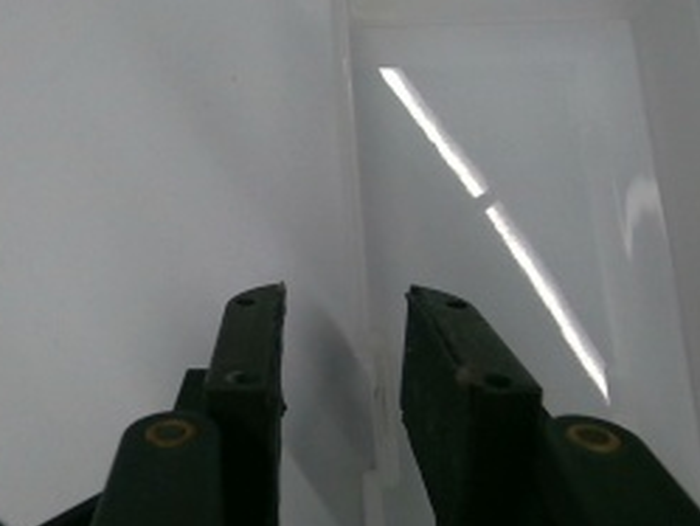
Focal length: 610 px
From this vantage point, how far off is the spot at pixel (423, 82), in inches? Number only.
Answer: 5.5
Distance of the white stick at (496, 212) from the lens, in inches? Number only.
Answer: 5.3
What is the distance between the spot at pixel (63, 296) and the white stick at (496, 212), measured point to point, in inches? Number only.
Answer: 3.6
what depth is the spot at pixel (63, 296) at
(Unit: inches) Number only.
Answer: 4.7
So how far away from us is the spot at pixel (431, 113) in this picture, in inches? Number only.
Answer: 5.4
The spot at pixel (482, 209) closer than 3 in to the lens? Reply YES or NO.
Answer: NO
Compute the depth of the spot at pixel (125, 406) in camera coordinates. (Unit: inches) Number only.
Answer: 4.6
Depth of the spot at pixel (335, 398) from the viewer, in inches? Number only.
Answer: 4.8
